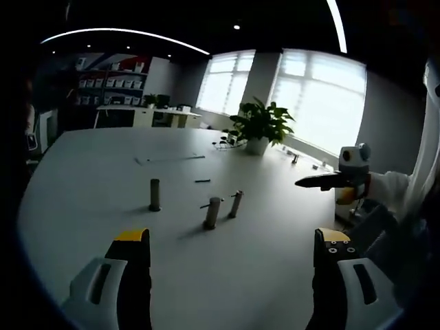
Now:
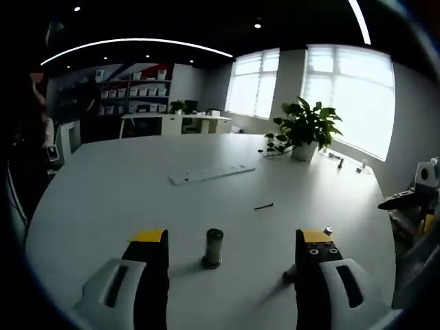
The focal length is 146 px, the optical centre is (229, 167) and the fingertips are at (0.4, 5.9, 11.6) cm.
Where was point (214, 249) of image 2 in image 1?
[157, 201]
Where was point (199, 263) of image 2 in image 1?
[147, 209]
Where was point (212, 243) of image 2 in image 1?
[154, 192]
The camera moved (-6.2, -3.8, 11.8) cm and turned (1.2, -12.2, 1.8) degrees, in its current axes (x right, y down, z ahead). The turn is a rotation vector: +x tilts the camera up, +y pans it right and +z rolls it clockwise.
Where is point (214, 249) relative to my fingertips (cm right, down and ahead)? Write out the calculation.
Same point in image 1: (157, 201)
Lens distortion: too large to triangulate
Estimated depth: about 14.6 cm
Right of the camera: about -1.6 cm
Down from the camera: about 9.3 cm
From the fingertips = (right, down, depth) - fingertips = (-1.6, 9.3, 14.6) - (0.4, 5.9, 11.6) = (-2.0, 3.4, 3.0) cm
Would the fingertips close on that exact spot? no
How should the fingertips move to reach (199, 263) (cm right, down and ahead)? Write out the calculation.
Same point in image 1: (147, 209)
Lens distortion: too large to triangulate
Estimated depth: about 16.5 cm
Right of the camera: about -4.0 cm
Down from the camera: about 13.2 cm
From the fingertips = (right, down, depth) - fingertips = (-4.0, 13.2, 16.5) - (0.4, 5.9, 11.6) = (-4.4, 7.3, 4.9) cm
Would the fingertips close on that exact spot? no
